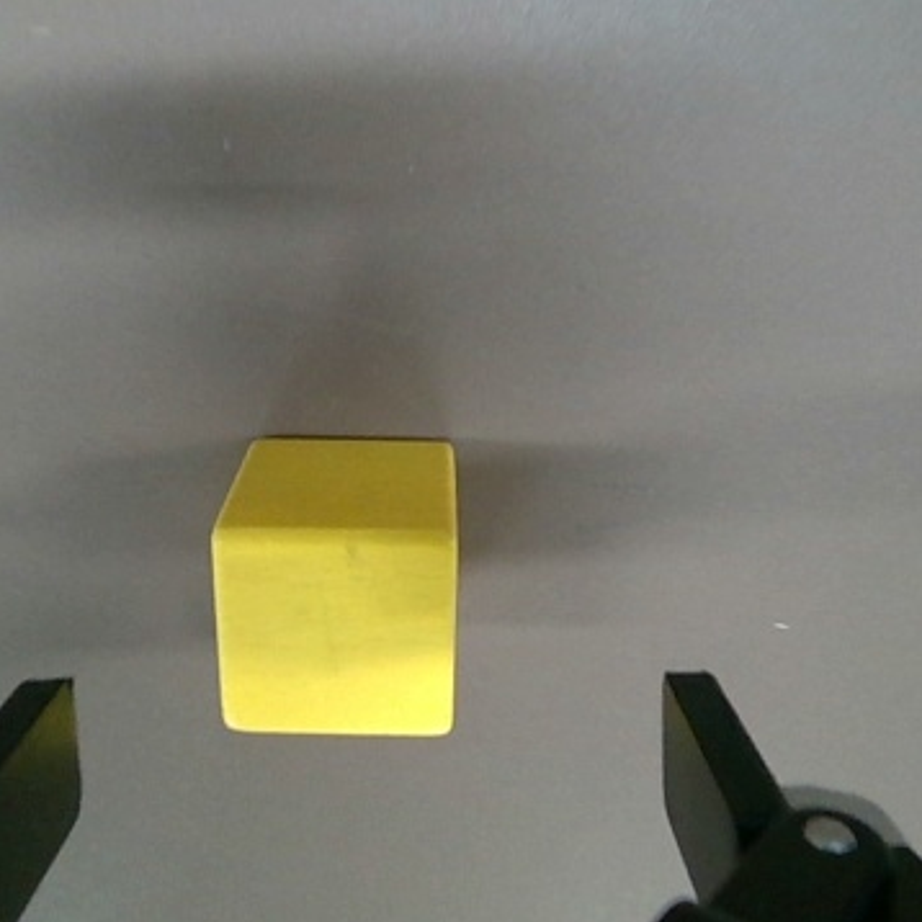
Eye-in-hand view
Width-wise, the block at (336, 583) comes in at 5.0 cm.
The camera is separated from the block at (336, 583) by 20.3 cm.
